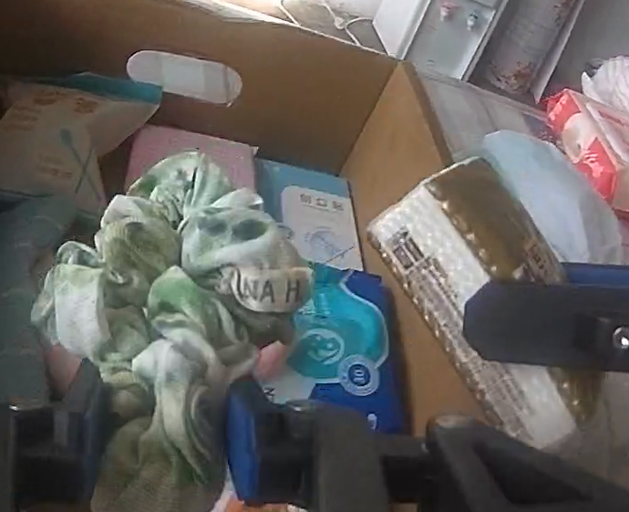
[request] The green-and-white scrunchie at <174, 286> or the red-white wipe pack at <611, 150>: which one is nearer the camera?
[reply] the green-and-white scrunchie
[request] Please give distance of the spot at pixel <173, 455> from the red-white wipe pack at <611, 150>. Round it. Don't use digits.
[reply] sixty-six centimetres
[request] Which sits further from the lens, the cotton swab pouch at <56, 140> or the spot at pixel <173, 455>?
[reply] the cotton swab pouch at <56, 140>
[request] Let me know the depth of the spot at pixel <3, 420>. Round it. Don't use digits.
[reply] nine centimetres
